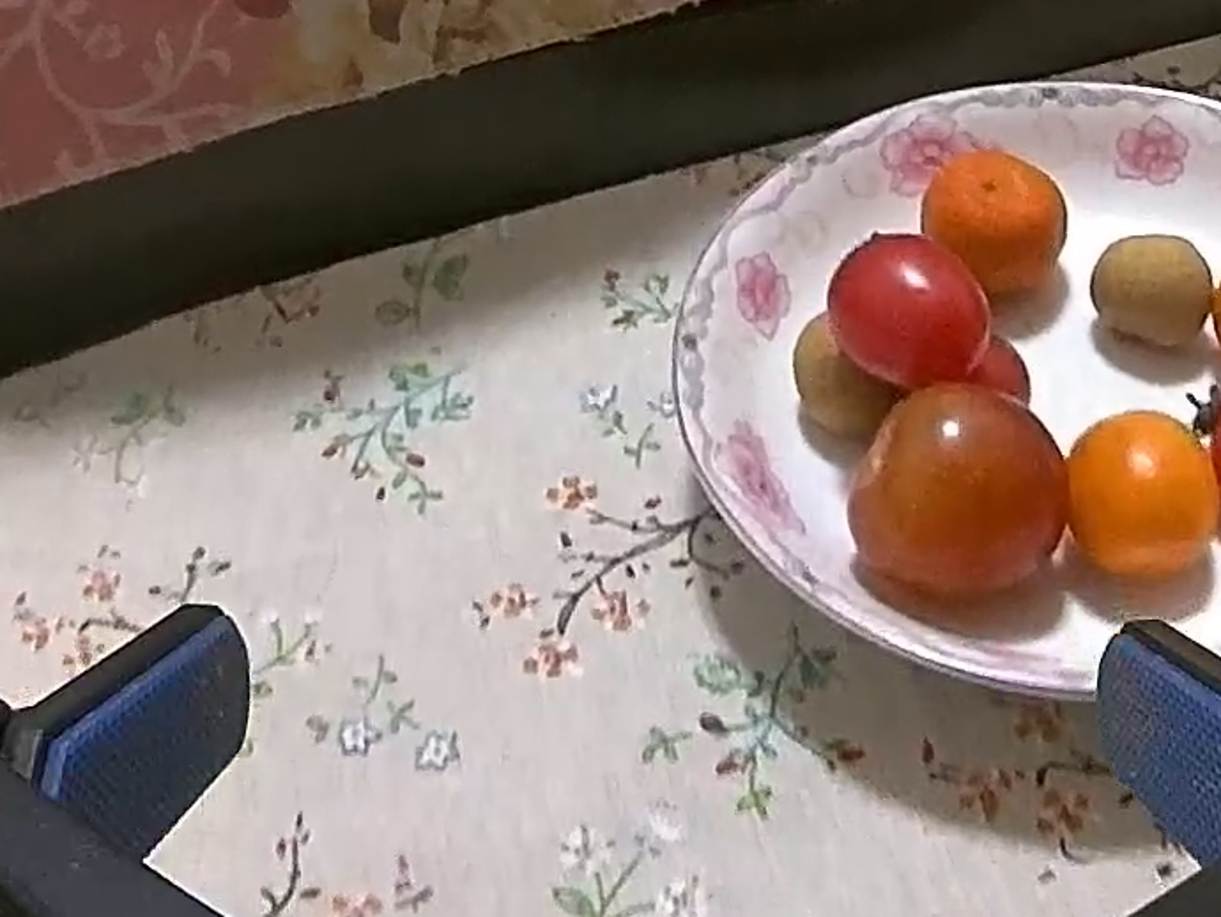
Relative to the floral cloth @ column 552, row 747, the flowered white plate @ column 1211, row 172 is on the right in the image.
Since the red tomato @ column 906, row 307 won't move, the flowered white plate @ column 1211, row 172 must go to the left in the image to meet it.
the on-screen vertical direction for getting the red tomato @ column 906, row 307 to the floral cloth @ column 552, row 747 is down
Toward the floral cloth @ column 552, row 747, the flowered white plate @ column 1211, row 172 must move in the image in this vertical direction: down.
